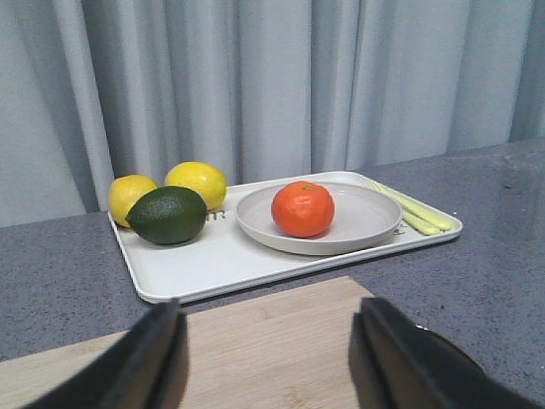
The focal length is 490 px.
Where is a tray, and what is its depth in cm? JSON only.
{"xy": [222, 262], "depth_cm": 51.0}
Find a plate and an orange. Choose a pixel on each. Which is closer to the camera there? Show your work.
Plate: at (368, 215), depth ≈ 62.1 cm
Orange: at (302, 208), depth ≈ 52.8 cm
Depths: 52.8 < 62.1
Closer to the camera: orange
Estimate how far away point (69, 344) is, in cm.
36.2
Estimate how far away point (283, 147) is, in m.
0.77
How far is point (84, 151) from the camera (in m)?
0.65
